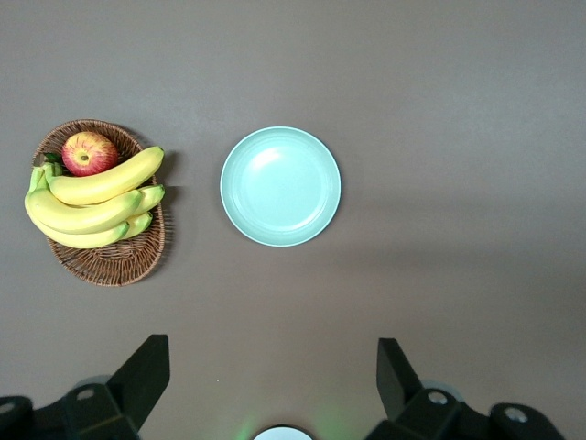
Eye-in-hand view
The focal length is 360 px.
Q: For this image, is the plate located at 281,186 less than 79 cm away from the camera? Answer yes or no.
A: Yes.
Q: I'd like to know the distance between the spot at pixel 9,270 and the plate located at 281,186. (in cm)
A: It's about 52.0 cm.
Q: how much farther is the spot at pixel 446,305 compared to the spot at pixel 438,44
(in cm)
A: Roughly 8.5 cm.
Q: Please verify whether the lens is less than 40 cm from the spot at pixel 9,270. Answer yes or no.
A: No.
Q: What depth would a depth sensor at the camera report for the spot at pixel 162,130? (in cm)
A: About 59.1 cm.
